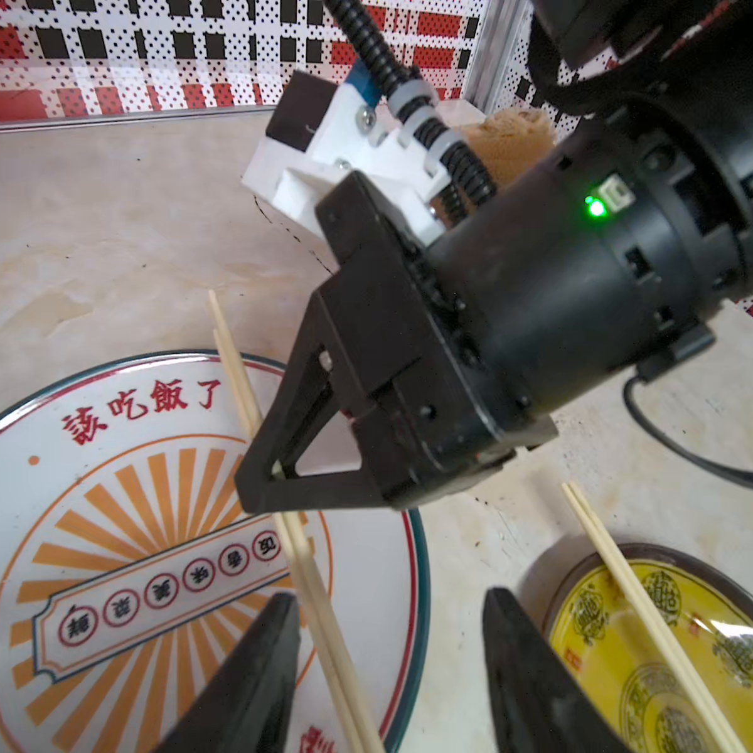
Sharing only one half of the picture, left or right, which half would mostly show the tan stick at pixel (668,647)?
right
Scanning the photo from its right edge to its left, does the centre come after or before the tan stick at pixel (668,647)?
after
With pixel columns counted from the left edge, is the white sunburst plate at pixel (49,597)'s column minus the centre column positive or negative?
negative
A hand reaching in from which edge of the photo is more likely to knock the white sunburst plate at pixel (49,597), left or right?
left
